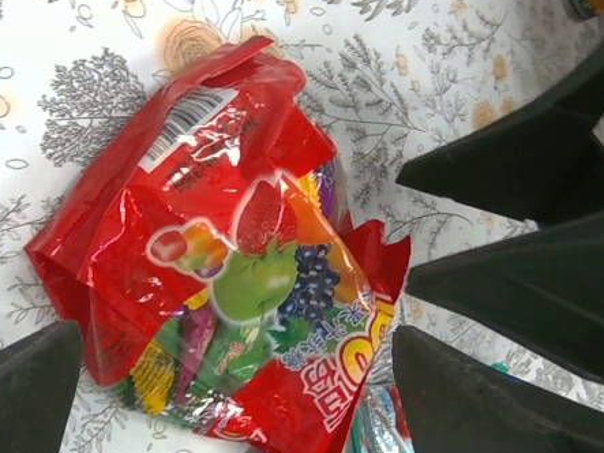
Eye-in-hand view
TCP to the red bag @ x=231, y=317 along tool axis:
1.5 in
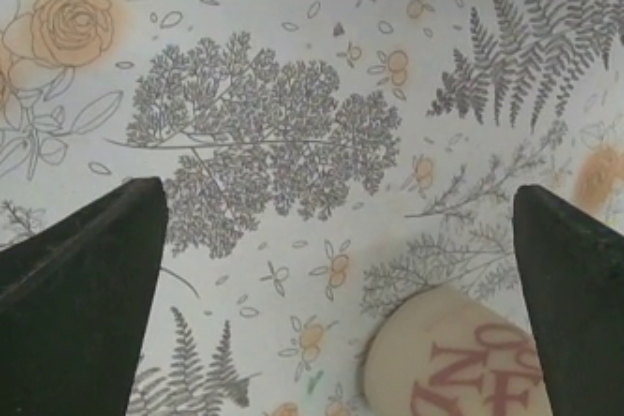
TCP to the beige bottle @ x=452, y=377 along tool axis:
1.4 in
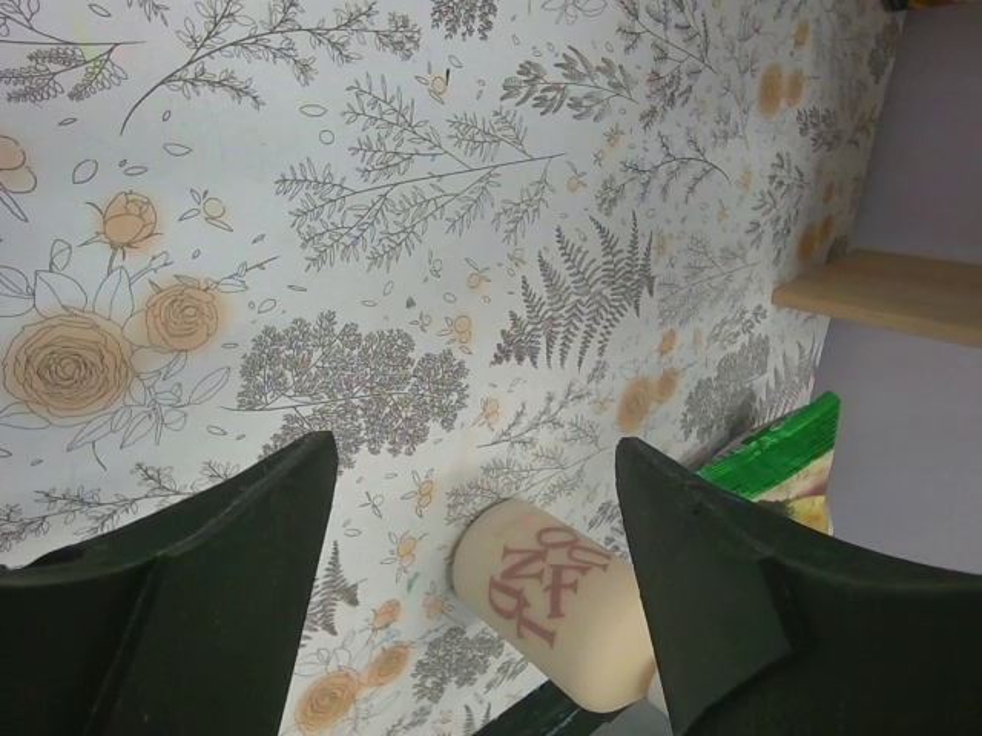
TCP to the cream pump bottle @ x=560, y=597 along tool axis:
1.2 in
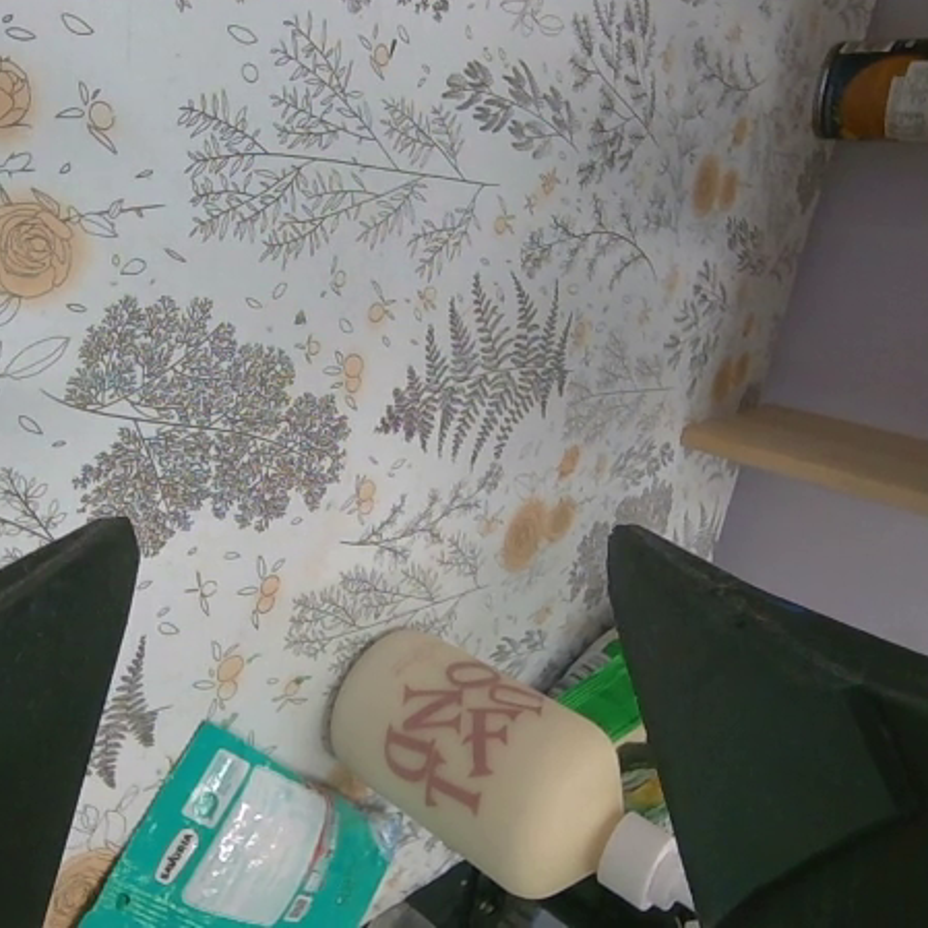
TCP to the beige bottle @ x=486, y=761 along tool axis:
1.1 in
